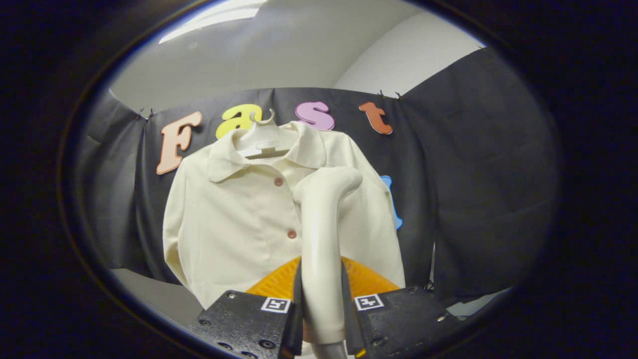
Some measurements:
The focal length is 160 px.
- For the log: distance between the cream button-up shirt at (234, 219) and the garment steamer at (323, 249) in mm?
- About 183 mm
- Could you work out the distance between the spot at pixel (375, 281) and the spot at pixel (358, 158) in mm?
- About 303 mm
- Tell me the distance from the camera to the spot at pixel (375, 281). (in mm)
- About 88 mm
- Measure the spot at pixel (282, 253) to the spot at pixel (396, 95), straight line. (in mm)
- About 1555 mm
